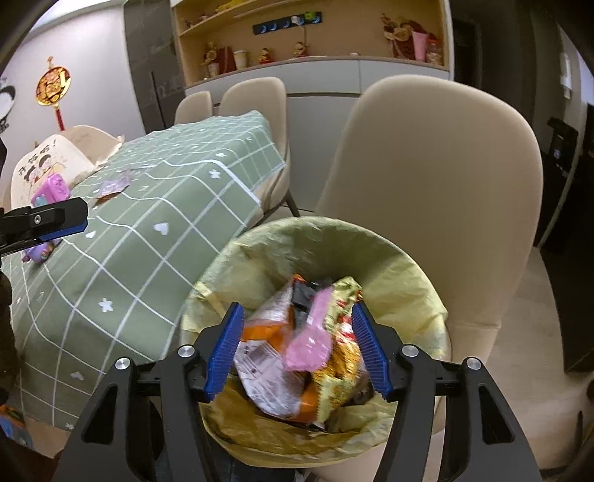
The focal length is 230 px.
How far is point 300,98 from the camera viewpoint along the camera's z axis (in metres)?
1.011

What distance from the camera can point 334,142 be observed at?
110.7cm

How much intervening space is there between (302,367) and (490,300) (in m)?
0.356

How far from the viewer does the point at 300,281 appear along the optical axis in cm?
25.2

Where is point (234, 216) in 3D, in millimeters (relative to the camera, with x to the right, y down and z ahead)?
(-79, -41, 275)

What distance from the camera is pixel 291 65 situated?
90.9 cm

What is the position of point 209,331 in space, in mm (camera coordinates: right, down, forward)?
(-38, 35, 89)

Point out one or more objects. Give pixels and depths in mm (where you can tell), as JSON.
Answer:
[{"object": "pink plastic wrapper", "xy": [310, 340], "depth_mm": 186}, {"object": "pink toy box", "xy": [51, 189]}, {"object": "yellow liner", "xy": [402, 284], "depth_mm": 191}]

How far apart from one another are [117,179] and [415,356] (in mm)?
487

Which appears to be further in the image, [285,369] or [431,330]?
[285,369]

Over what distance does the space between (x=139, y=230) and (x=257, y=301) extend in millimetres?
150

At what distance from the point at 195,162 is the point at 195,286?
0.190 meters

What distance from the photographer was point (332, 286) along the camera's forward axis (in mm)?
227

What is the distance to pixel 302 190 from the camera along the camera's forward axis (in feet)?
4.629

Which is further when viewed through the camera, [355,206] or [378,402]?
[355,206]

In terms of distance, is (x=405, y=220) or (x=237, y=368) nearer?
(x=237, y=368)

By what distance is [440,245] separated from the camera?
351mm

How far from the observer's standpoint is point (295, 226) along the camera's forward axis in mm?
244
